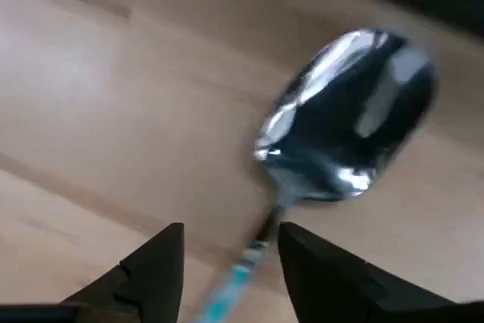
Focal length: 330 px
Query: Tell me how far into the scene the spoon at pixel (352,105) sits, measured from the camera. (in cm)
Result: 8.7
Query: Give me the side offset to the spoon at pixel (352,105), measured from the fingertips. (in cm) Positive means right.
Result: 2.9
